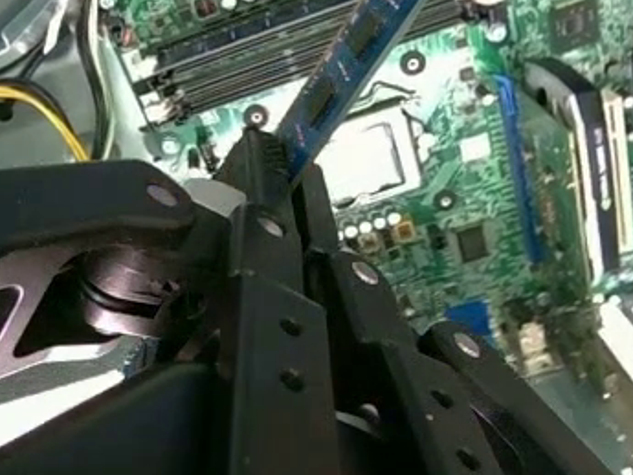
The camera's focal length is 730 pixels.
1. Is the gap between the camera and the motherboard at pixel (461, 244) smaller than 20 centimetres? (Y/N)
N
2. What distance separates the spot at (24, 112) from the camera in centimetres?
33.1 centimetres
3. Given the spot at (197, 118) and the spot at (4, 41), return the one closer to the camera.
the spot at (4, 41)
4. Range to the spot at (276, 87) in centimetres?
33.1 centimetres
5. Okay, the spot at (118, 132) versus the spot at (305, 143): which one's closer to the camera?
the spot at (305, 143)
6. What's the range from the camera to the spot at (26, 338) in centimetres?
10.1 centimetres
